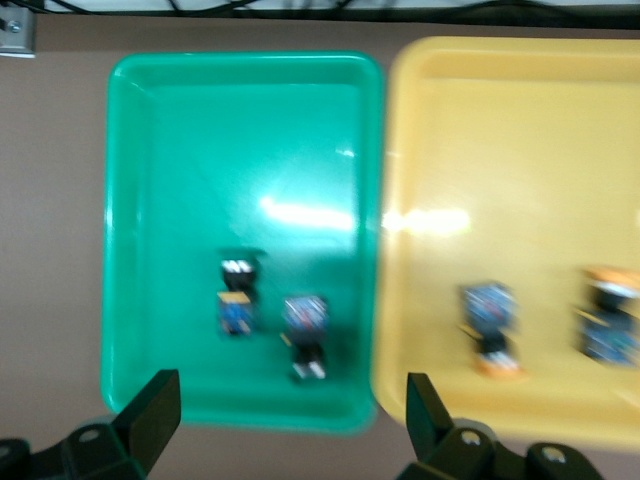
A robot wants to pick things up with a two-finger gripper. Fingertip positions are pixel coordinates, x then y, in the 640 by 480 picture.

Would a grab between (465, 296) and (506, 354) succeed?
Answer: No

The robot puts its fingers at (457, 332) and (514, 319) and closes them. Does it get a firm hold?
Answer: Yes

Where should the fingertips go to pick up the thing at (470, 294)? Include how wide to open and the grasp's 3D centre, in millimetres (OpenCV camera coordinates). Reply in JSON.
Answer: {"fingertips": [[454, 333], [517, 324]], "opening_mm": 56, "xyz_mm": [147, 78, 347]}

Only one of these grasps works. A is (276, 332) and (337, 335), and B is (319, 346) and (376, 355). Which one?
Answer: A

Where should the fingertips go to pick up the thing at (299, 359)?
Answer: [[276, 329], [337, 335]]

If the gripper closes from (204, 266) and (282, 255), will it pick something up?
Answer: Yes

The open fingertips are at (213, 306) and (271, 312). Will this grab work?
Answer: Yes

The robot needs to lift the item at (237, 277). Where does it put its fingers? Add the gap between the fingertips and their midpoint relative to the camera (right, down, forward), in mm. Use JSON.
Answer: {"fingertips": [[239, 338], [244, 250]], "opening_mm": 82, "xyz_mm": [-75, 49, 361]}

